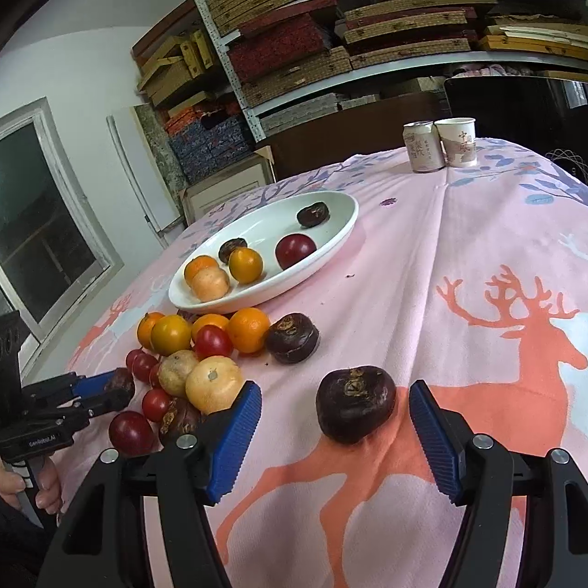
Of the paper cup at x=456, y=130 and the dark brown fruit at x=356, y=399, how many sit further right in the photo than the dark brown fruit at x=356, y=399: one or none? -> one
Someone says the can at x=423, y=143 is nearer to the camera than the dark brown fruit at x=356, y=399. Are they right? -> no
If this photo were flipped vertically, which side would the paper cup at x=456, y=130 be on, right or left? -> right
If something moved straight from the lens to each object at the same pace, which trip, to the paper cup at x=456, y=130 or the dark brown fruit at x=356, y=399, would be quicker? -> the dark brown fruit
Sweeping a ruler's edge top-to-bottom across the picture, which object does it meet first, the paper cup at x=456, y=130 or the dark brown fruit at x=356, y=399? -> the paper cup
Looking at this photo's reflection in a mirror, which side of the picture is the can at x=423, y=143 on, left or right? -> left
